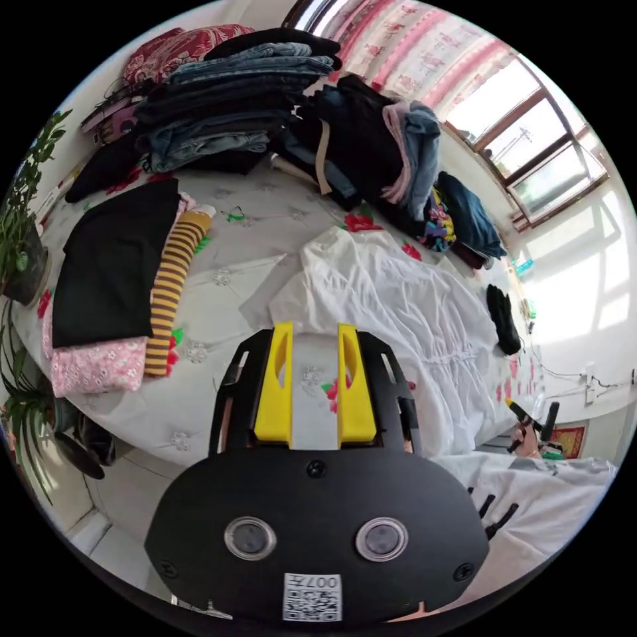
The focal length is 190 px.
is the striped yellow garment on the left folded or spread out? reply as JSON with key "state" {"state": "folded"}
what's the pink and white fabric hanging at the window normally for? blocking light and giving privacy
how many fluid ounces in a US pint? A US pint is 16 US fluid ounces.
Given the spot at pixel 259,265 and the spot at pixel 174,279, return the one farther from the camera. The spot at pixel 259,265.
Estimate the camera's range to the spot at pixel 391,298. (in inches) 13.9 inches.
Could you estimate how far pixel 213,381 is from the camera, in inches? 9.0 inches.
From this vantage point, how far off is pixel 466,443, in inches? 13.1 inches.
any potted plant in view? yes, on the left
